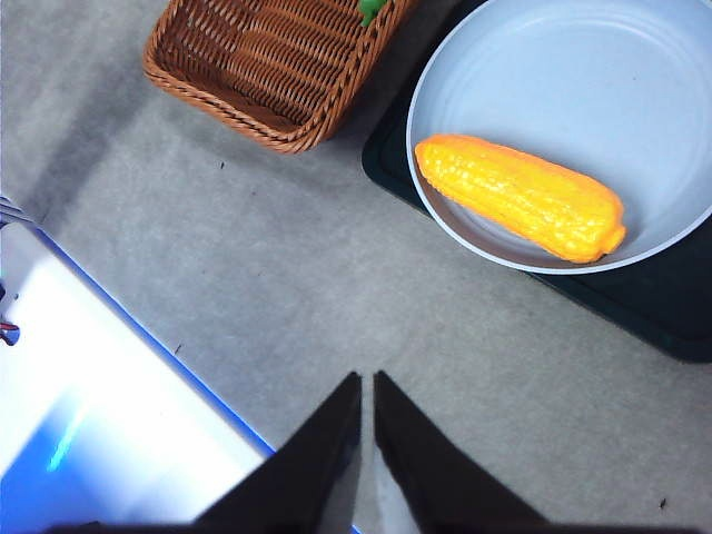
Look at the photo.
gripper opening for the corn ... 5 cm
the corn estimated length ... 14 cm
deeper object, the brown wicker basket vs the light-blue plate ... the brown wicker basket
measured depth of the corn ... 29 cm
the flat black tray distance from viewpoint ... 29 cm
